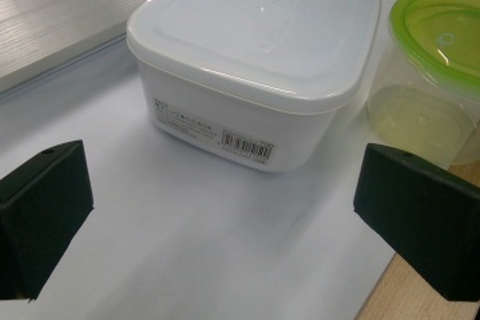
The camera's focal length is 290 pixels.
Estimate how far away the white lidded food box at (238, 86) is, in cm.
13.9
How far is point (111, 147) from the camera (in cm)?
17.6
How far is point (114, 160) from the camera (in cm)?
17.1
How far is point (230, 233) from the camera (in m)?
0.147
